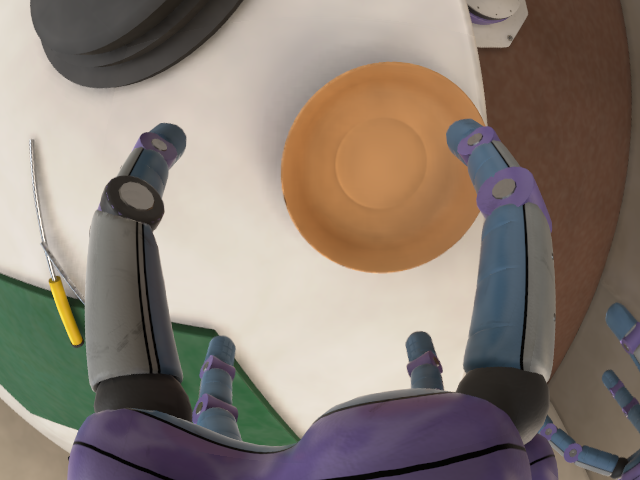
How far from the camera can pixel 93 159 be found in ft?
0.78

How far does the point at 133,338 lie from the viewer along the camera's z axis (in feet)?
0.16

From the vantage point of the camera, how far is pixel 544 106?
0.86 metres

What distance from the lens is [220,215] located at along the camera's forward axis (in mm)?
282

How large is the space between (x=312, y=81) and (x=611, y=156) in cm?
185.0

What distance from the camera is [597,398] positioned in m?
1.32

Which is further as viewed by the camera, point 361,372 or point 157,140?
point 361,372

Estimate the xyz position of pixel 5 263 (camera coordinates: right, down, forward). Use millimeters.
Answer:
(-584, 44, 293)

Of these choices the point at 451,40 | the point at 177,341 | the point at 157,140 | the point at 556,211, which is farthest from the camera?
the point at 556,211

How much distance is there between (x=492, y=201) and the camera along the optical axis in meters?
0.08

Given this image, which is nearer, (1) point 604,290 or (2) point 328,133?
(2) point 328,133

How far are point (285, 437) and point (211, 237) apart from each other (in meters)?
0.48

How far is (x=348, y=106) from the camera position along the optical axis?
224mm

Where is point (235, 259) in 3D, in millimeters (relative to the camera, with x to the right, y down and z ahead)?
(-94, 22, 308)

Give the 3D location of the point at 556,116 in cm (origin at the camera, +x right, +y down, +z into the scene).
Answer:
(106.0, -55.4, 87.9)

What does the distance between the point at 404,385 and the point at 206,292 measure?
1.237ft

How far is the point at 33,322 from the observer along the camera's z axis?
338 mm

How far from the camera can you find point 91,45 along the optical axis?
5.55 inches

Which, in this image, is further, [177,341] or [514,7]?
[514,7]

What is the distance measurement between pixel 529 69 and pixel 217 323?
1.35 metres

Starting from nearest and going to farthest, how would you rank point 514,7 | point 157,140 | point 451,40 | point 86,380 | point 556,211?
point 157,140 → point 451,40 → point 86,380 → point 514,7 → point 556,211

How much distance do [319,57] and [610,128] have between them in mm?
1775

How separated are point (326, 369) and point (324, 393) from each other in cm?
7.7
